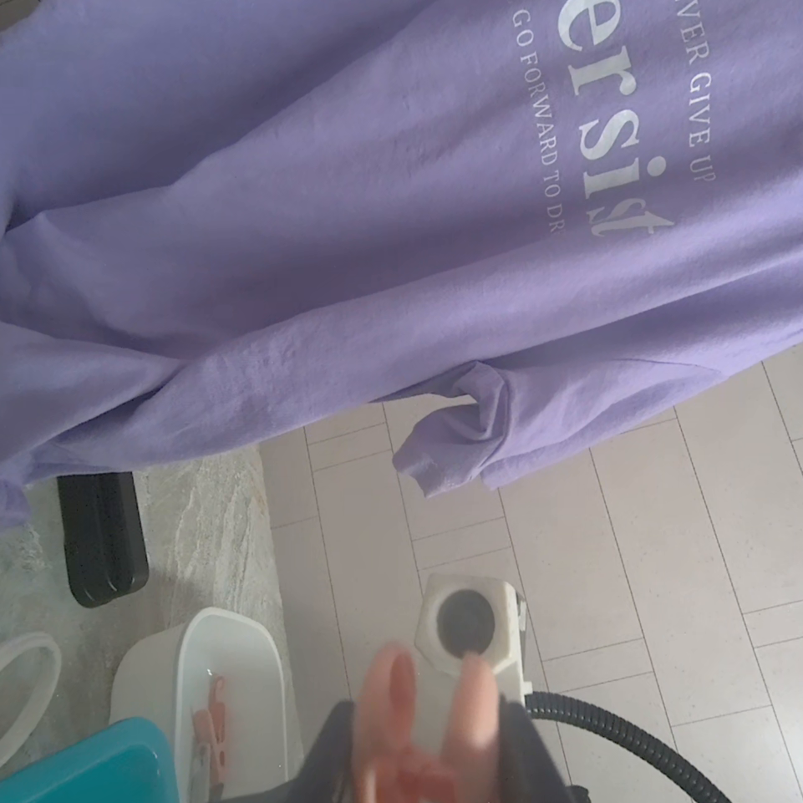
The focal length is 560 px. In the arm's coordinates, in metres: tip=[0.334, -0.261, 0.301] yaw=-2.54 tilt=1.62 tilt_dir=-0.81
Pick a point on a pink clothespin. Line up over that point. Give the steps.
Pink clothespin: pixel (423, 776)
Where the gripper would land: (429, 715)
Gap right in the picture ~ -0.004 m
Gap up in the picture ~ -0.014 m
Picture right, in the arm's axes = (cos(yaw), sin(yaw)) = (cos(-2.54), sin(-2.54)) = (-0.824, -0.566)
Picture up, in the arm's axes = (-sin(yaw), cos(yaw)) = (0.566, -0.824)
Move = gap right * picture right + gap up * picture up = -0.004 * (-0.824, -0.566) + (-0.014) * (0.566, -0.824) = (-0.005, 0.014) m
New position = tip + move = (0.334, -0.261) + (-0.005, 0.014) = (0.329, -0.247) m
Distance to move = sqrt((-0.005)**2 + 0.014**2) = 0.015 m
Lined up already (within 0.02 m)? 0.015 < 0.02, so yes
